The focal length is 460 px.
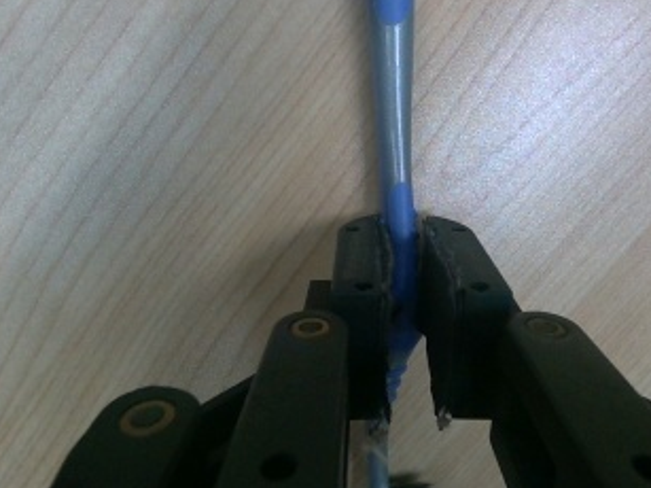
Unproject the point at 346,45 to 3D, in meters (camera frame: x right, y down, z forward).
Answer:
(0.005, -0.042, 0.097)

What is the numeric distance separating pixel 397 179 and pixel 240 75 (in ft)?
0.13

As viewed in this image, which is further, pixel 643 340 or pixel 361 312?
pixel 643 340

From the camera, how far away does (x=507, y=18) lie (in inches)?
3.77

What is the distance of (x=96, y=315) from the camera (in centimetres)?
10.9

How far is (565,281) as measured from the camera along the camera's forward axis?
109 millimetres

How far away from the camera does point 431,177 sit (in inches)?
4.05

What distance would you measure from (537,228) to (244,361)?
0.08 metres

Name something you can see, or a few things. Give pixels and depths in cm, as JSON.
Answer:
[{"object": "slim pen", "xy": [391, 115], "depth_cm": 8.7}]

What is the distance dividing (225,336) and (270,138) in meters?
0.05

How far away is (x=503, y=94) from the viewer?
0.10m

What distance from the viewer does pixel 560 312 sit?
110 millimetres

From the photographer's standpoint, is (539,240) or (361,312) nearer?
(361,312)

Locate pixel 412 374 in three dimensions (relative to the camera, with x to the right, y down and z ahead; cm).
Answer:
(2.0, 3.0, 10.4)

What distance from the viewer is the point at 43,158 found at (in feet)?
0.33

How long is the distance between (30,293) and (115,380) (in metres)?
0.03

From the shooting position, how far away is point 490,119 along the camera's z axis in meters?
0.10
